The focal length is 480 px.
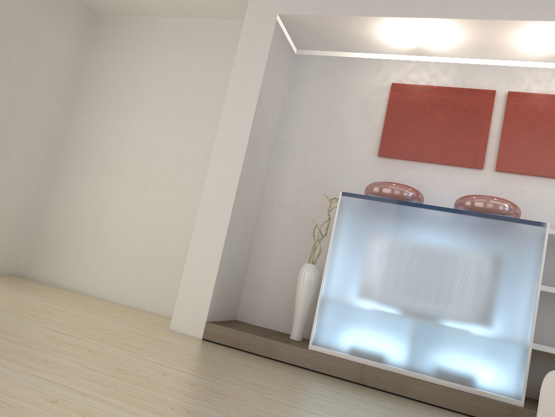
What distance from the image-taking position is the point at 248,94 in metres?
4.72

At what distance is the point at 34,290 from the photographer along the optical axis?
5.12 m

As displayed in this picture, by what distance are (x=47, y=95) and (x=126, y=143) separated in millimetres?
1183

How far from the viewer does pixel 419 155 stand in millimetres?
4767

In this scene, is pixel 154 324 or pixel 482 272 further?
pixel 154 324

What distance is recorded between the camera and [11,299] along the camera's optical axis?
4.29 m

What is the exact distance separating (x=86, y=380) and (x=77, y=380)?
53 millimetres

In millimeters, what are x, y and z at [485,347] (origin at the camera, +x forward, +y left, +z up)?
(3691, -1596, -1064)

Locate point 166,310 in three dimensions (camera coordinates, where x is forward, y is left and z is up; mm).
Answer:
(5346, 1233, -1130)

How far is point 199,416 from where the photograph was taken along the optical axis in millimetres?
2276

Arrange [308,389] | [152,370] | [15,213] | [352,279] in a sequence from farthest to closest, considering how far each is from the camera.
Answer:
[15,213]
[352,279]
[308,389]
[152,370]

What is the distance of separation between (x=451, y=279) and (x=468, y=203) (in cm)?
68

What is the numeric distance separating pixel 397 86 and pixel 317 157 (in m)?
1.09

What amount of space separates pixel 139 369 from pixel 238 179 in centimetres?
215

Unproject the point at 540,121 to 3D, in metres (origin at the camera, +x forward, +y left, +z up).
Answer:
(4.49, -2.45, 0.81)

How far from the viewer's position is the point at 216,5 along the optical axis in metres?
5.57

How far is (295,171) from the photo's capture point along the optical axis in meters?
5.18

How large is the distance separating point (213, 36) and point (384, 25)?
223 cm

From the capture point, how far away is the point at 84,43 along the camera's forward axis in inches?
255

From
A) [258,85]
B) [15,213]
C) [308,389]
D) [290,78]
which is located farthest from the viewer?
[15,213]

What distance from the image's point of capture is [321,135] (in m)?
5.17

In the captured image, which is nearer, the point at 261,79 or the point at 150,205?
the point at 261,79

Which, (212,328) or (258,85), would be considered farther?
(258,85)
